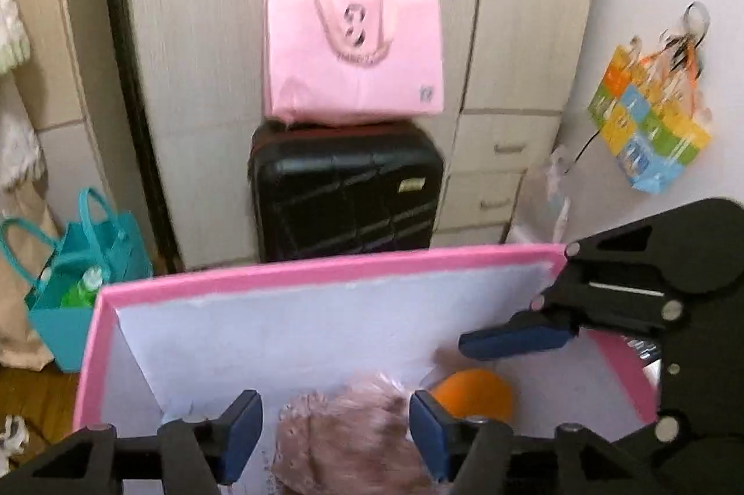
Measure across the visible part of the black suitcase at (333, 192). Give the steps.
Real size ≈ 35.5 cm
Opposite edges: (252, 193), (440, 191)
Apparent size = sqrt((440 - 252)^2 + (193 - 191)^2) = 188 px
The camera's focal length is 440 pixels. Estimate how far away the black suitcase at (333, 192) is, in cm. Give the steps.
Distance = focal length * real size / apparent size = 440 * 35.5 / 188 = 83.1 cm
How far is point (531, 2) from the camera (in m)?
0.76
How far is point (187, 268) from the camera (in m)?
1.09
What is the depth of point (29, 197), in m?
0.79
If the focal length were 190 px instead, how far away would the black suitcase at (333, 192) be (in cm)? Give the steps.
Distance = focal length * real size / apparent size = 190 * 35.5 / 188 = 35.9 cm
